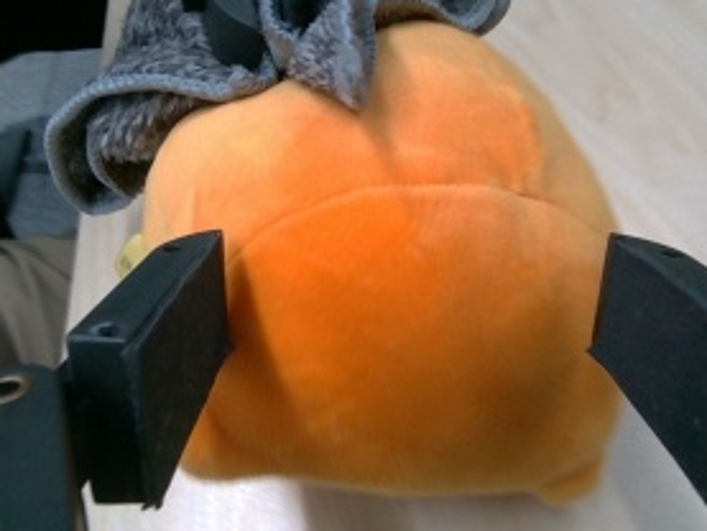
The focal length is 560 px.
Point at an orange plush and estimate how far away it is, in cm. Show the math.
Pixel: (407, 210)
Edge pixels: (371, 82), (388, 490)
Span in the image = sqrt((388 - 371)^2 + (490 - 82)^2) = 408 px
Actual span ≈ 8.7 cm
Depth = focal length * actual span / span in the image = 560 * 8.7 / 408 = 11.9 cm
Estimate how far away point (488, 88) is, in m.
0.127
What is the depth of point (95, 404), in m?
0.062
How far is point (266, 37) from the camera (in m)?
0.125
